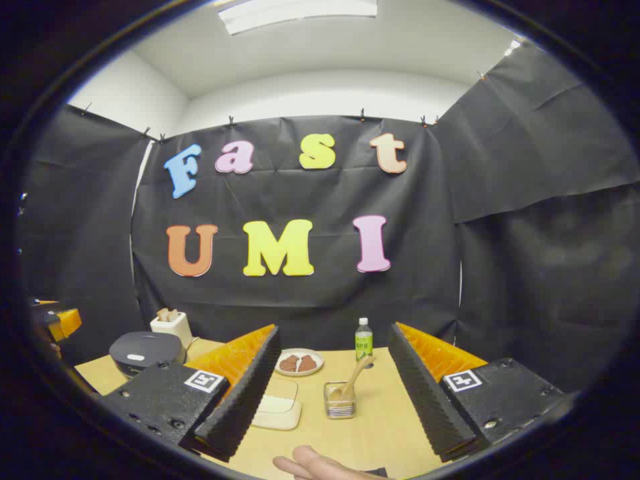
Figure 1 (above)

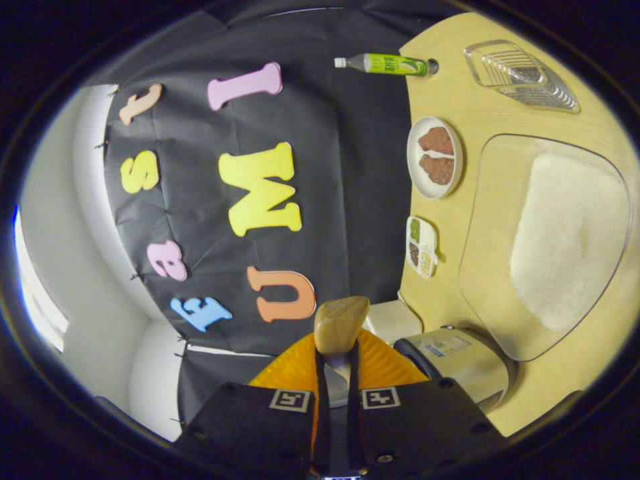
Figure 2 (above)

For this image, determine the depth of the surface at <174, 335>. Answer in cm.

96.1

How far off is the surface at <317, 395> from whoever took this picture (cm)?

6.5

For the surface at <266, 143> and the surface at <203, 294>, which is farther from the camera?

surface at <203, 294>

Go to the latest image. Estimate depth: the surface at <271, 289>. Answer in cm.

85.5

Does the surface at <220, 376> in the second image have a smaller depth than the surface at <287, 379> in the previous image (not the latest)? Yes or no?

no

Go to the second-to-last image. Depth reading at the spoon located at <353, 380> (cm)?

43.3

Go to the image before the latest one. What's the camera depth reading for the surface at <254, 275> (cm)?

102.2

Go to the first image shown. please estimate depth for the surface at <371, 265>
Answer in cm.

102.4

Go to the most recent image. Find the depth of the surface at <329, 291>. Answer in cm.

84.8

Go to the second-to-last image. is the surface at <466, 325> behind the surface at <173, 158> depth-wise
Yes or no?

no

